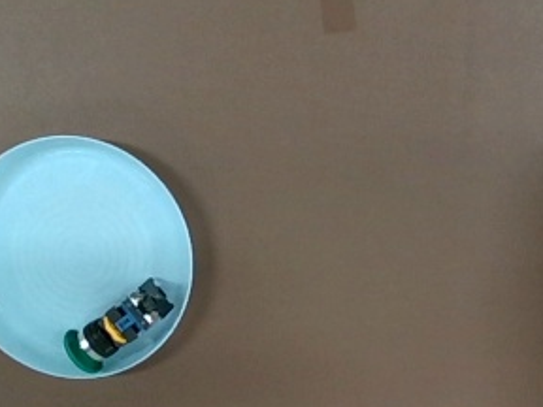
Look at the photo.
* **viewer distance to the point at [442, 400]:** 0.538 metres
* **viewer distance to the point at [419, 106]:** 0.523 metres
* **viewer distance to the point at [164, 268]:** 0.556 metres
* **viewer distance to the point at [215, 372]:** 0.562 metres
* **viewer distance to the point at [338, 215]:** 0.538 metres
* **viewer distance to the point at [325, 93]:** 0.533 metres
